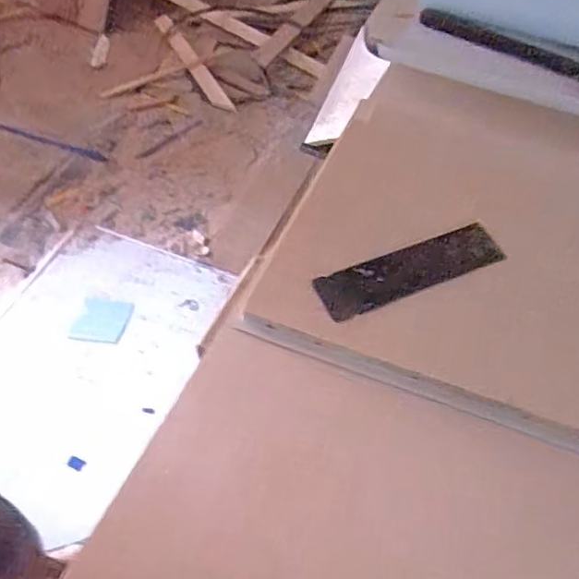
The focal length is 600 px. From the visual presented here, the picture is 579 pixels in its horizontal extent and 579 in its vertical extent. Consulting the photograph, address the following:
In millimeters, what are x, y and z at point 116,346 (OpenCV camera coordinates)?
(-405, 135, 1432)

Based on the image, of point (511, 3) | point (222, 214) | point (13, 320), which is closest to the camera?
point (511, 3)

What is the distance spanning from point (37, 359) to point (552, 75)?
123.9 centimetres

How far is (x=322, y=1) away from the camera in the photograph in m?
2.000

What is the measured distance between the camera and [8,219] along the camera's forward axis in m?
1.667

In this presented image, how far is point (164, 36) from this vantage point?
2035 millimetres

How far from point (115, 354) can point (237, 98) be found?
93.8 cm

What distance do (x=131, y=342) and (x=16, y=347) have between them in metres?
0.278

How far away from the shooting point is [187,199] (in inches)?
65.88

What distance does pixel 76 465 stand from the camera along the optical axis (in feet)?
4.178

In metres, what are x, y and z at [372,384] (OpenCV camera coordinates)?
(0.075, 0.085, 0.532)

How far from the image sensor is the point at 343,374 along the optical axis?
1.764ft

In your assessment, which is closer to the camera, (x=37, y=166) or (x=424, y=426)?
(x=424, y=426)

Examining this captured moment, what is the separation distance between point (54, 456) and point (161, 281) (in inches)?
19.00

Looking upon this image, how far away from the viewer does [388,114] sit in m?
0.715

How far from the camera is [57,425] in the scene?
133.0cm

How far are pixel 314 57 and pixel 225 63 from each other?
286 mm

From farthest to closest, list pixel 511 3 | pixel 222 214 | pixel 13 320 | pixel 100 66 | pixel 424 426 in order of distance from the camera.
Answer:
pixel 100 66 > pixel 222 214 > pixel 13 320 > pixel 511 3 > pixel 424 426

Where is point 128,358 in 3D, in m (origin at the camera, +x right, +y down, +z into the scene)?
(-0.372, 0.161, 1.409)

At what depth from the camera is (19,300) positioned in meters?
1.518

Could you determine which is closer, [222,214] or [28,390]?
[28,390]

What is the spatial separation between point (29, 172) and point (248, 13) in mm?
909
